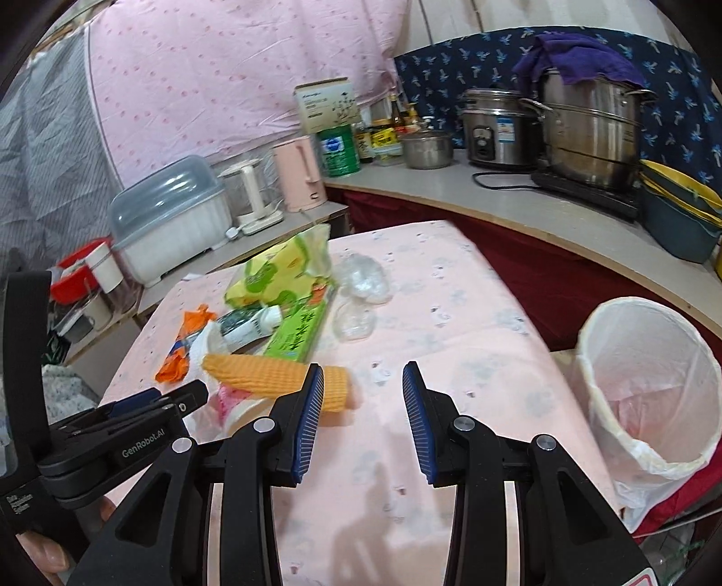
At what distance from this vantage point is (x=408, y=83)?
1003mm

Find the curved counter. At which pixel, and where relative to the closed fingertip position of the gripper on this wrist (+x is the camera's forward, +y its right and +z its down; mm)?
(519, 212), offset (316, 291, -206)

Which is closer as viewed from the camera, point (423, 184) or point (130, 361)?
point (130, 361)

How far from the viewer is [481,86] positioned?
29.74 inches

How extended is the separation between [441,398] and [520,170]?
2.724 ft

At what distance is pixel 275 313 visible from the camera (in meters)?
0.354

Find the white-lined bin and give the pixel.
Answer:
(650,383)

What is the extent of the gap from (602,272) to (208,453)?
575 millimetres

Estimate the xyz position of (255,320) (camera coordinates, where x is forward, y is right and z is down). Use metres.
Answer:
(0.332, -0.135, 0.022)

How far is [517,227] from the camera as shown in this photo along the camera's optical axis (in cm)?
41.9

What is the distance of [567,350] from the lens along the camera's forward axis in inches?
19.61

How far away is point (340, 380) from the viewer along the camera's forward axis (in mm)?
252

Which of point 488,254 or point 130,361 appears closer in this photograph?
point 130,361

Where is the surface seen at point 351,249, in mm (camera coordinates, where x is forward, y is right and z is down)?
(503, -21, -98)

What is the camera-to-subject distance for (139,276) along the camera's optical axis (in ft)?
2.094

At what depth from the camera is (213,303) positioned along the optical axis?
0.467m

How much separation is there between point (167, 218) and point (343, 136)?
2.054 feet

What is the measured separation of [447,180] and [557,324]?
45.7cm

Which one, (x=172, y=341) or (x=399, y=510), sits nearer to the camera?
(x=399, y=510)
